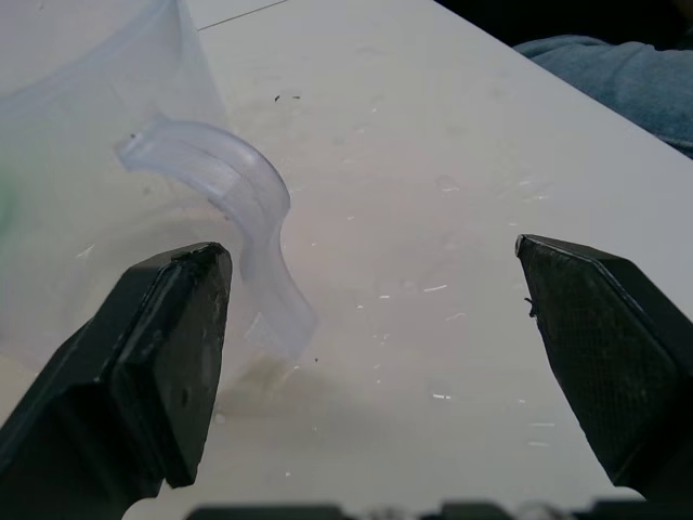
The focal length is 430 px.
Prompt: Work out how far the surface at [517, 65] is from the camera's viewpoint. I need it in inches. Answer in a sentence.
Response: The camera is 10.0in from the surface at [517, 65].

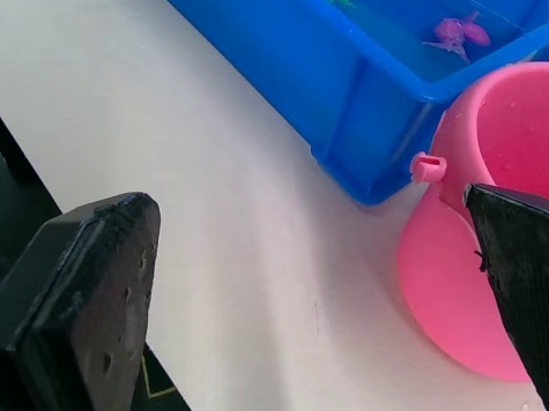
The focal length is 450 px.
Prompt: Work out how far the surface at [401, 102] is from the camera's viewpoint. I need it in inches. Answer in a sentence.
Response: The camera is 7.5in from the surface at [401, 102].

